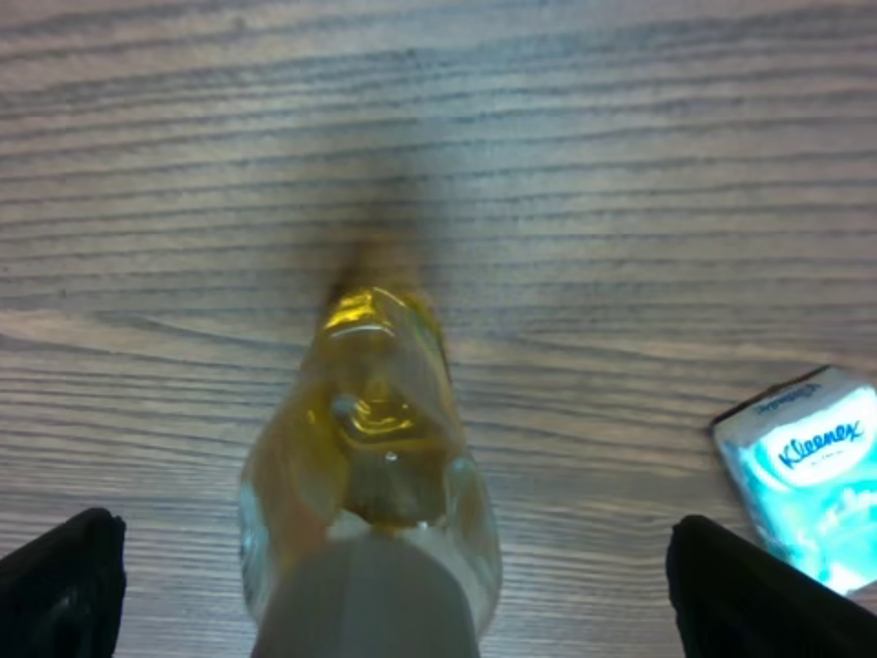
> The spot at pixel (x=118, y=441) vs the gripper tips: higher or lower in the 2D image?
Higher
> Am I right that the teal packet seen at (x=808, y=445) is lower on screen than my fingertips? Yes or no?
No
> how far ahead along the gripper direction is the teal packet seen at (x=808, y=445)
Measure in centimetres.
9.7
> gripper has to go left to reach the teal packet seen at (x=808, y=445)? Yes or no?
No
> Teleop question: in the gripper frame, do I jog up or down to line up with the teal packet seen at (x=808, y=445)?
down
